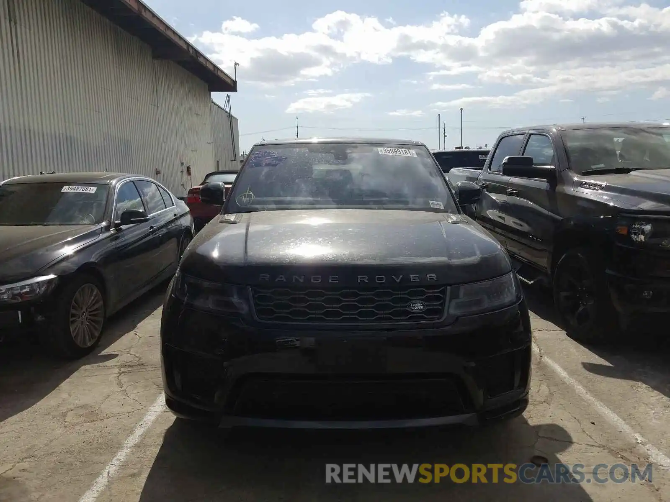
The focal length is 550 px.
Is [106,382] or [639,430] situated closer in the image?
[639,430]

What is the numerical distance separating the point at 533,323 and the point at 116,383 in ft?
12.5

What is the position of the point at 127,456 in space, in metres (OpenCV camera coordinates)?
(-1.14, 1.13, 3.04)

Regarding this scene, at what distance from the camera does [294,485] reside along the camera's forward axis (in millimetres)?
2715

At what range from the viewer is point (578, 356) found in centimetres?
452

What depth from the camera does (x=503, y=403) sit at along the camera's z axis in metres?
2.62

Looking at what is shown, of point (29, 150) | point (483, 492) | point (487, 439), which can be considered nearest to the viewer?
point (483, 492)

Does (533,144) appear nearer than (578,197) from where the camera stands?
No

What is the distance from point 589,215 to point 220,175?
9.72 metres

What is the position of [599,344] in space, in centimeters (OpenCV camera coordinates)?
(224, 79, 467)

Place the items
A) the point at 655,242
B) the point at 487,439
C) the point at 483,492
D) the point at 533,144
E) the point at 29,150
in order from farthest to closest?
the point at 29,150, the point at 533,144, the point at 655,242, the point at 487,439, the point at 483,492

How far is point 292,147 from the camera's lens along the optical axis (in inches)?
170

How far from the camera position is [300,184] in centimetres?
393

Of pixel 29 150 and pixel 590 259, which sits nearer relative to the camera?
pixel 590 259

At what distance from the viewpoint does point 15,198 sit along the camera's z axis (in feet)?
18.0

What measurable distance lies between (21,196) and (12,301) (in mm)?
1889

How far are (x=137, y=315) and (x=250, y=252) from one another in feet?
11.9

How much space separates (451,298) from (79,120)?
495 inches

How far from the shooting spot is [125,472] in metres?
2.87

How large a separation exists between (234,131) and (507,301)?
3283 cm

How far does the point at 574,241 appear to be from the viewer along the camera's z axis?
485cm

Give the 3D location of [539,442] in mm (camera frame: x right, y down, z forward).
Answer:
(1156, 1087, 3125)

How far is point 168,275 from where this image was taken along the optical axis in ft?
22.3
